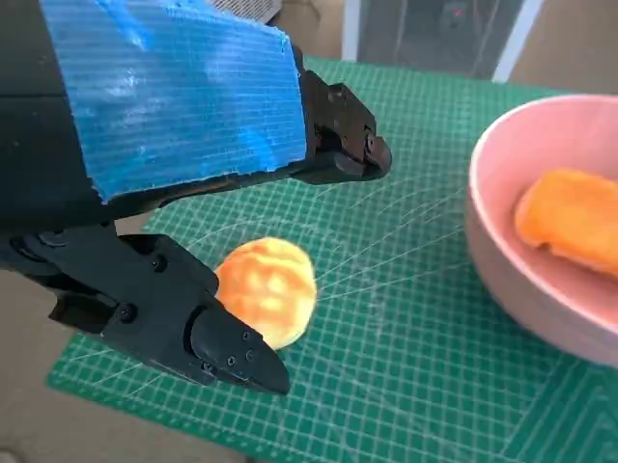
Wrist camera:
So how far away from us is the bun at (266, 289) in this picture?
(A) 0.495 meters (B) 0.241 meters
Answer: (B) 0.241 meters
What is the depth value of pixel (362, 13)?
(A) 2.482 meters (B) 1.466 meters
Answer: (B) 1.466 meters
distance from camera to pixel (489, 340)?
(A) 0.264 meters (B) 0.123 meters (C) 0.057 meters (D) 0.027 meters
Answer: (A) 0.264 meters
Tell me the distance from the viewpoint to pixel (588, 98).
(A) 0.149 meters (B) 0.266 meters
Answer: (B) 0.266 meters
